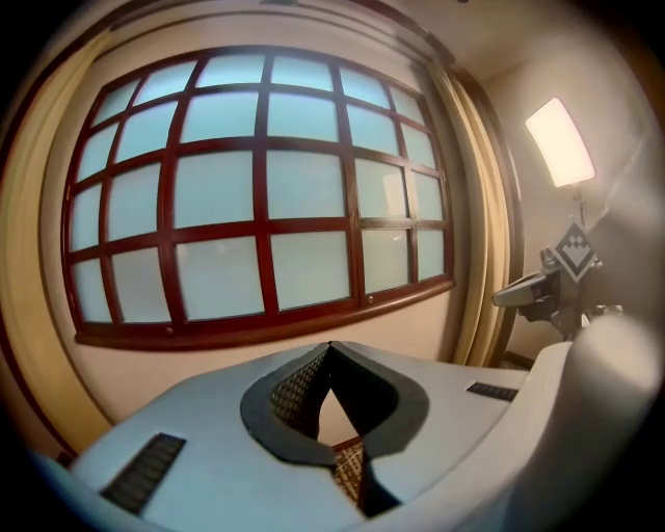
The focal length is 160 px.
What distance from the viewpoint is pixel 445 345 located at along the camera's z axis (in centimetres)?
74.5

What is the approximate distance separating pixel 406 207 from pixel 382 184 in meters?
0.14

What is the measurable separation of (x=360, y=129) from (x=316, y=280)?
544mm

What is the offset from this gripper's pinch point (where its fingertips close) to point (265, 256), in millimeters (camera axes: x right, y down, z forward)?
(-176, -72, 289)

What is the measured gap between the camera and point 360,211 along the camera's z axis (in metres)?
0.48

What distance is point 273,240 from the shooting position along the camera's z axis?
0.41 m

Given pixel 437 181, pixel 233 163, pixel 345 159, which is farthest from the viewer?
pixel 437 181

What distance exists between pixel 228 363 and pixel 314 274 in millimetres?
363

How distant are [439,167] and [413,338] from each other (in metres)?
0.83

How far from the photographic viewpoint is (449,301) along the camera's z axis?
70.2 centimetres

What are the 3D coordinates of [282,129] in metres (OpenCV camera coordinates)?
(-0.141, -0.400, 0.375)

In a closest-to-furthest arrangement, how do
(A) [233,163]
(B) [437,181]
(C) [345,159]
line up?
(A) [233,163], (C) [345,159], (B) [437,181]

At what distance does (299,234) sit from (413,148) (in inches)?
24.61

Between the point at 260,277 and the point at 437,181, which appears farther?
the point at 437,181

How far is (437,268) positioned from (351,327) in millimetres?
507

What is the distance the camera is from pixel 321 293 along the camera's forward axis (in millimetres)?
464

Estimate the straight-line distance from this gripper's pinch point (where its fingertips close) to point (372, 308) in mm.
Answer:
438

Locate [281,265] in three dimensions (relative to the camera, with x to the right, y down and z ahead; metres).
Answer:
(-0.131, 0.007, 0.417)

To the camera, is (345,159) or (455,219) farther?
(455,219)

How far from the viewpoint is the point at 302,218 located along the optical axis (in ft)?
1.40

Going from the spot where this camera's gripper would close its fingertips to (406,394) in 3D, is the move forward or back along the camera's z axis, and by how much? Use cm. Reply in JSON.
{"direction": "back", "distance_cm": 6.2}

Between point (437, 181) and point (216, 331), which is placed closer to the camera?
point (216, 331)

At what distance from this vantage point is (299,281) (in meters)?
0.44

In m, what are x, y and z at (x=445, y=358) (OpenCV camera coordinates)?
(0.737, 0.612, 0.774)

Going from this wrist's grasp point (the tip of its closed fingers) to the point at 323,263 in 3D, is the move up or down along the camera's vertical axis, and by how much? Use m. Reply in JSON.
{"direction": "up", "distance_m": 0.052}

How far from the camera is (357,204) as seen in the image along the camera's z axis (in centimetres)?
47.9

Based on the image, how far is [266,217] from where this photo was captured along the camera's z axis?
0.39m
